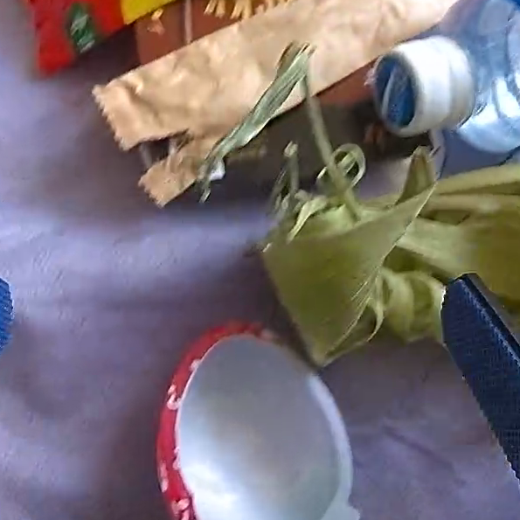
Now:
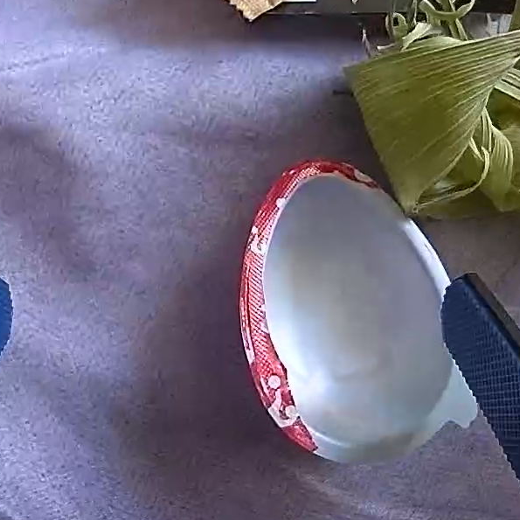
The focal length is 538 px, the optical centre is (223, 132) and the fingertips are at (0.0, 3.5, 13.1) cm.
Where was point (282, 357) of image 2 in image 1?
[190, 485]
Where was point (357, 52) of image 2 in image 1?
[265, 219]
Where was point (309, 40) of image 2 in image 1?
[222, 207]
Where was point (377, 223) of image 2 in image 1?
[282, 373]
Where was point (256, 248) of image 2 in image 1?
[172, 403]
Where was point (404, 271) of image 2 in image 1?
[303, 408]
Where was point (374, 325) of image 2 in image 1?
[279, 453]
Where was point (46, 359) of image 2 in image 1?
[21, 479]
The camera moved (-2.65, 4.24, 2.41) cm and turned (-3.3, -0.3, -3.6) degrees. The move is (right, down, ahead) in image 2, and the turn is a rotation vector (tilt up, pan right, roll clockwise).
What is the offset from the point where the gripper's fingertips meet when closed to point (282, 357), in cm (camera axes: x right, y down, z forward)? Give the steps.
Match in image 1: (190, 485)
Lens distortion: too large to triangulate
Depth by eye: about 11.4 cm
Right of the camera: about 1.3 cm
Down from the camera: about 5.1 cm
Offset = (right, down, depth) - fingertips = (1.3, 5.1, 11.4) - (0.0, 3.5, 13.1) = (1.3, 1.6, -1.7) cm
Between the fingers? maybe
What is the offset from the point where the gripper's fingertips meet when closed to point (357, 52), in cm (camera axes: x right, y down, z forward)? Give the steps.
Match in image 1: (265, 219)
Lens distortion: small
Without the rotation = (265, 219) rotated by (3.3, 0.3, 3.6) degrees = (263, 190)
Shift in y = 190 - 52 = 138 px
Pixels from centre = 190 - 132 = 58 px
Depth = (focal length * move down - pixels from centre * move ahead) / shift = (538 * 4.24 - 58 * 2.41) / 138 = (2281.12 - 139.78) / 138 = 2141.34 / 138 = 15.5 cm
Right of the camera: about 4.0 cm
Down from the camera: about -2.4 cm
Offset = (right, down, depth) - fingertips = (4.0, -2.4, 15.5) - (0.0, 3.5, 13.1) = (4.0, -5.9, 2.4) cm
Between the fingers? no
